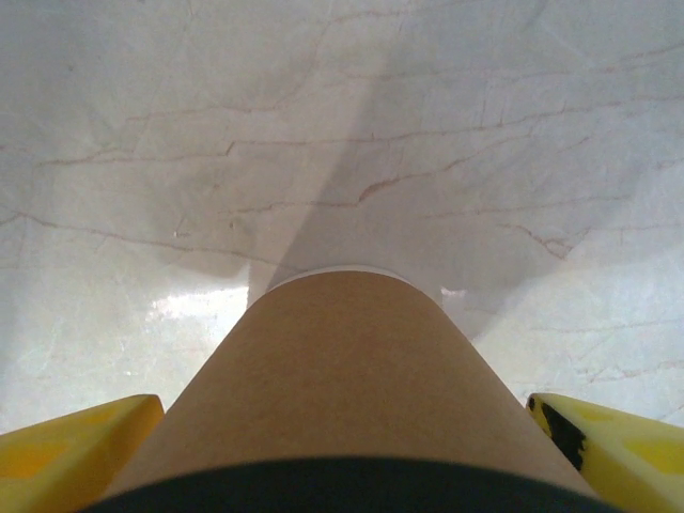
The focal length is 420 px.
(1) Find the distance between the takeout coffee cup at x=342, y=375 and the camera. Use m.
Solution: Looks like 0.064 m.
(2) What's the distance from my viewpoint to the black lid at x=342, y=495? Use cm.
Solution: I'd estimate 4.3 cm.
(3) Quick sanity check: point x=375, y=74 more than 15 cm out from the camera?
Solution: no
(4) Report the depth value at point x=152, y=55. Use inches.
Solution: About 3.7 in from the camera.
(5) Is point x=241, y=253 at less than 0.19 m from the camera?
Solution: yes
